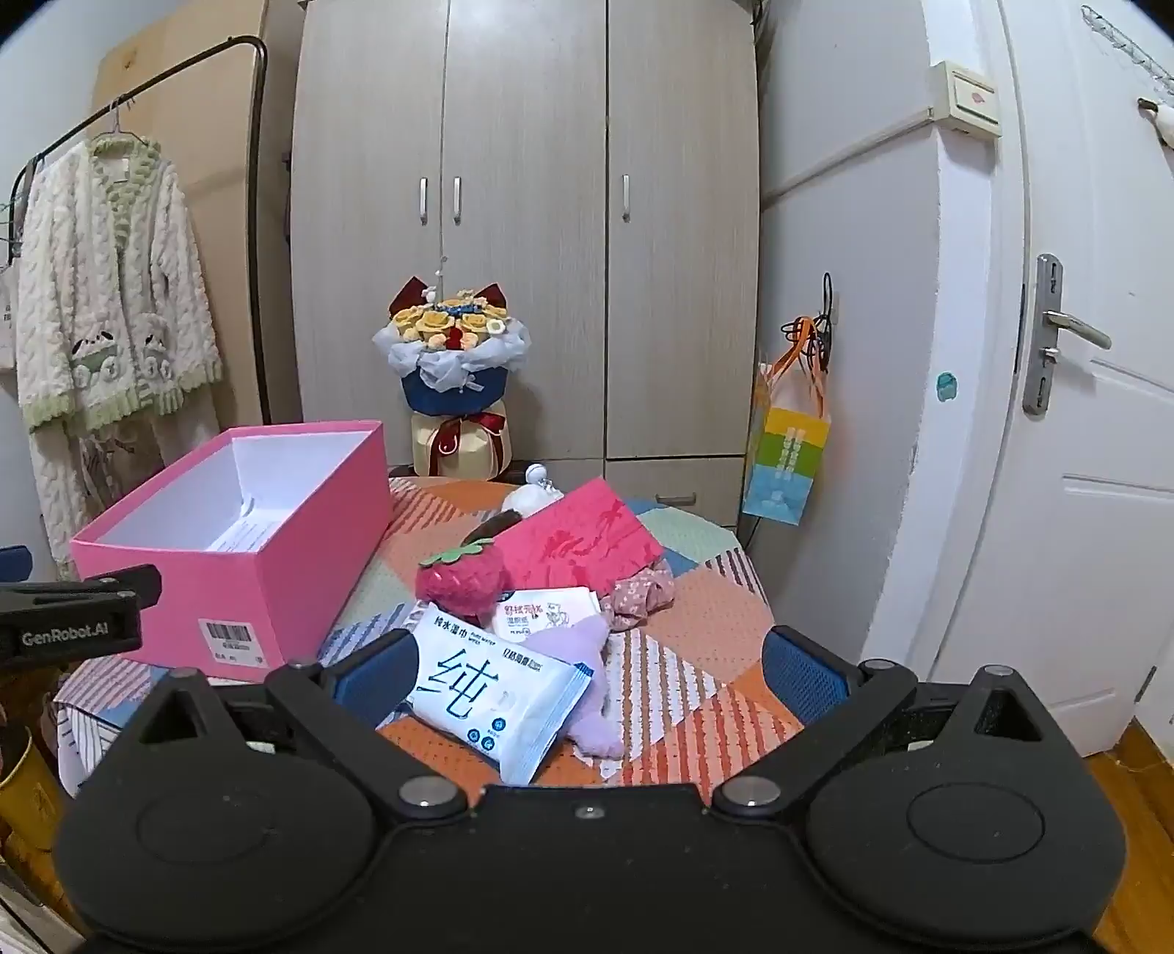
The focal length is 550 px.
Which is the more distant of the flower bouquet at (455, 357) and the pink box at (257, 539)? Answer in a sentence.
I'd go with the flower bouquet.
